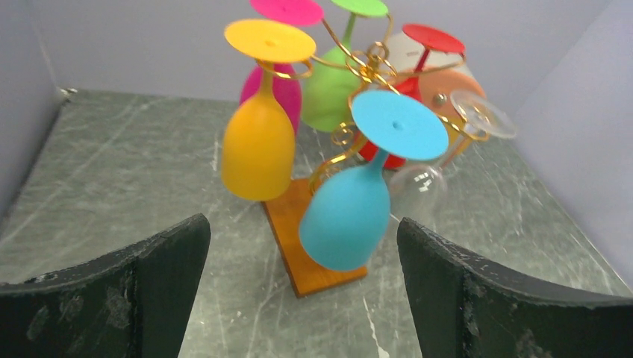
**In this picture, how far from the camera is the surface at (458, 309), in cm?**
About 8.5 cm.

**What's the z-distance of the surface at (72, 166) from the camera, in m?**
About 0.534 m.

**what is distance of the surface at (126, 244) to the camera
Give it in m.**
It's about 0.470 m away.

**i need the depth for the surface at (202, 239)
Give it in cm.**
That's 13.9 cm.

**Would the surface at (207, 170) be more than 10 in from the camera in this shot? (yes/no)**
Yes.

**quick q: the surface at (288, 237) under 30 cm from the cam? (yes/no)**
No.

